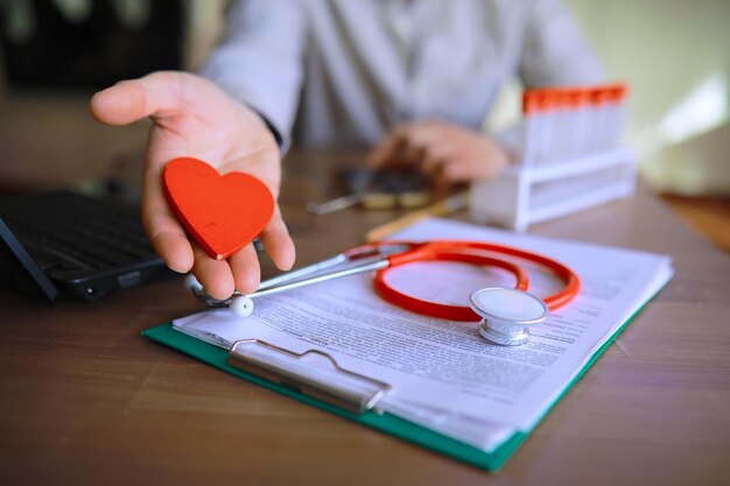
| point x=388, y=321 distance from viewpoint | 55.3 centimetres |
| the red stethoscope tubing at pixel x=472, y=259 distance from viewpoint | 64.9 centimetres |
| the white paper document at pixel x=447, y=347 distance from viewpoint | 52.1 centimetres |
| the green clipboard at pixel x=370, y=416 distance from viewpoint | 46.1 centimetres |
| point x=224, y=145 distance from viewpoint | 67.6 centimetres |
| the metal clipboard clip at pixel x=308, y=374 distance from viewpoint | 48.3 centimetres |
